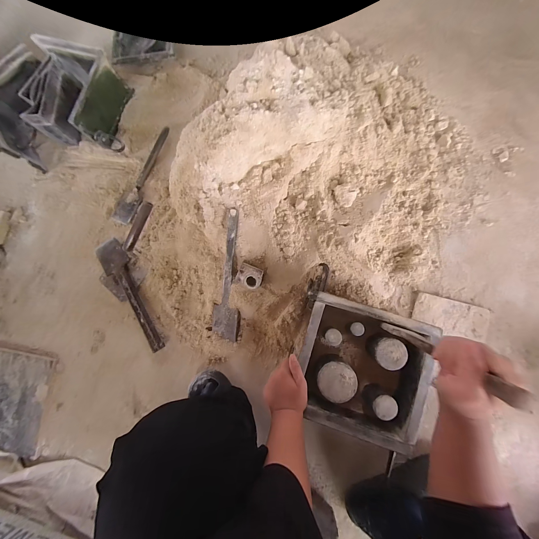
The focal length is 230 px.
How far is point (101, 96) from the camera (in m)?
0.619
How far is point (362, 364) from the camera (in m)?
0.433
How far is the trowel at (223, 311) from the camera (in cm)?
55.5
